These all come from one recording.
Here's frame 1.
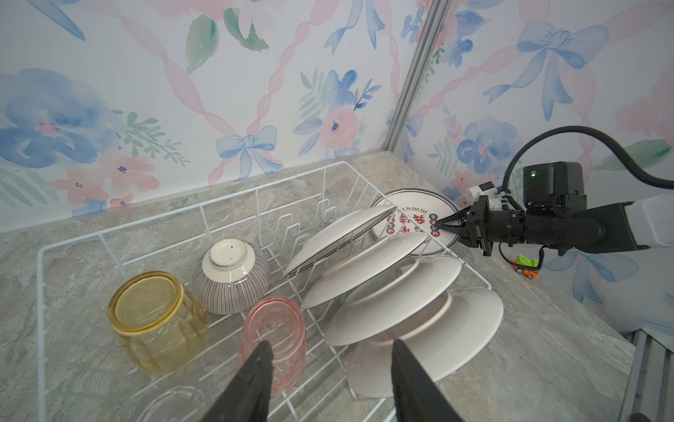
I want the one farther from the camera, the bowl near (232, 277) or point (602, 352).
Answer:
point (602, 352)
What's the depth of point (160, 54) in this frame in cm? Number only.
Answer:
37.8
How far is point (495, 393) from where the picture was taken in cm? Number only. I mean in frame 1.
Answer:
35.0
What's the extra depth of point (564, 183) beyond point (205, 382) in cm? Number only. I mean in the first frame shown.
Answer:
5.5
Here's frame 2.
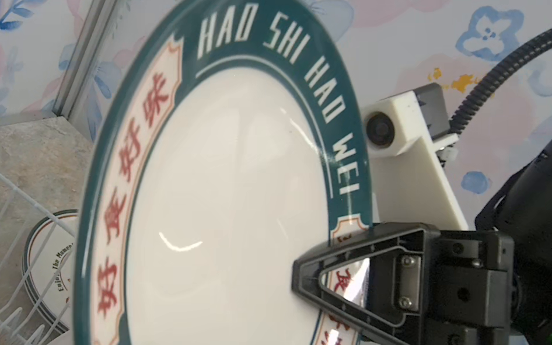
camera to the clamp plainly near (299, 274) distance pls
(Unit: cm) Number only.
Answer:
20.6
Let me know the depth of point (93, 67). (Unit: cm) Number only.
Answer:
70.2
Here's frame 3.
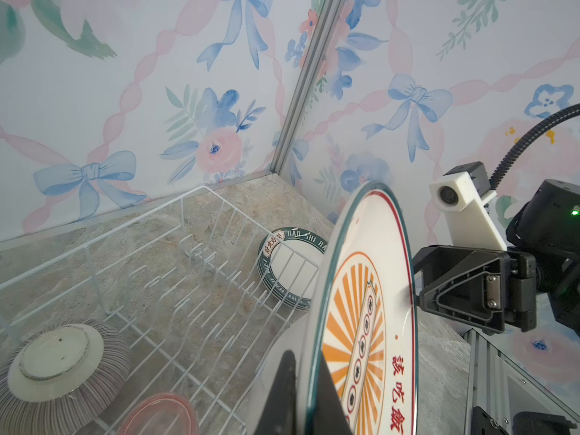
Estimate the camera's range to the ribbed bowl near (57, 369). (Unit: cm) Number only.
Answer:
24.0
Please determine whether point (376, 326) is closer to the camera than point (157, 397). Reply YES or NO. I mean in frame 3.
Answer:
YES
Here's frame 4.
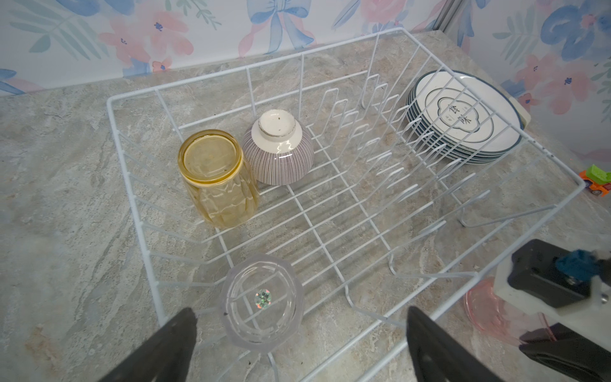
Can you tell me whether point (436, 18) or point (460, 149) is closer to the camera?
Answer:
point (460, 149)
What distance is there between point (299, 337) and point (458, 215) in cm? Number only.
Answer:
30.3
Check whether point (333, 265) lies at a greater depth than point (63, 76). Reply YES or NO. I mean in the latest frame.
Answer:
NO
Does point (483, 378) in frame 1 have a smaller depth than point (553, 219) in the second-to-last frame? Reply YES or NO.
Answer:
NO
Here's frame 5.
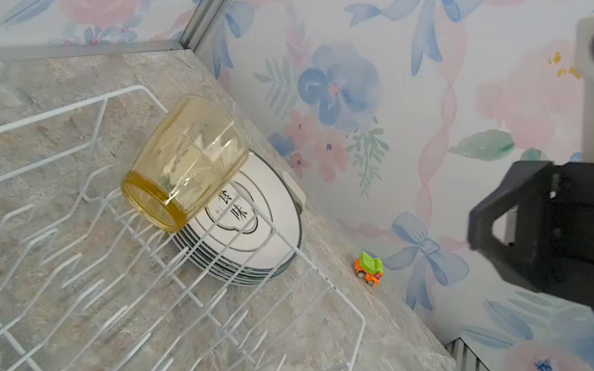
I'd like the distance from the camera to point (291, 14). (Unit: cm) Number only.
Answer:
73.0
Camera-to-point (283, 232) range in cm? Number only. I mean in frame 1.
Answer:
48.2
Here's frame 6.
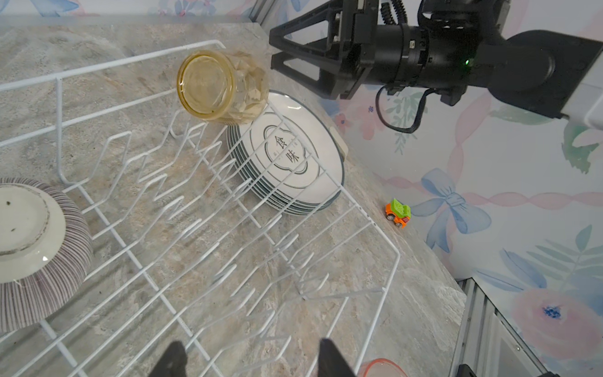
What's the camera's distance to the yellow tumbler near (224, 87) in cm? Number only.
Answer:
25.4
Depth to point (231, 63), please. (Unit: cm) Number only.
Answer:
25.5
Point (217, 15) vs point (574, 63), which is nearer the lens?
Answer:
point (574, 63)
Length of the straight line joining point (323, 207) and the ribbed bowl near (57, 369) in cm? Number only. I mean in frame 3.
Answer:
67.1
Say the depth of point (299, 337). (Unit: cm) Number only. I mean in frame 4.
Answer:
25.3
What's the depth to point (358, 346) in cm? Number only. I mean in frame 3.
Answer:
15.1
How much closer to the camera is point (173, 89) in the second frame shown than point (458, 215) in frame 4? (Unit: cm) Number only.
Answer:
23.5
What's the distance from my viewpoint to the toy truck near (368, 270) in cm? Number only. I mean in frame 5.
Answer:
68.2
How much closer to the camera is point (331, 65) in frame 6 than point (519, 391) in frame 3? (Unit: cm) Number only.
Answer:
21.6
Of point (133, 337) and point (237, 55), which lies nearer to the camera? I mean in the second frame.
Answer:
point (133, 337)
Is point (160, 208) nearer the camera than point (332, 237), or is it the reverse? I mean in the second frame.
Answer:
point (160, 208)
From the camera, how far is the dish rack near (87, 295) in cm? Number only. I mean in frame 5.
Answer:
38.1
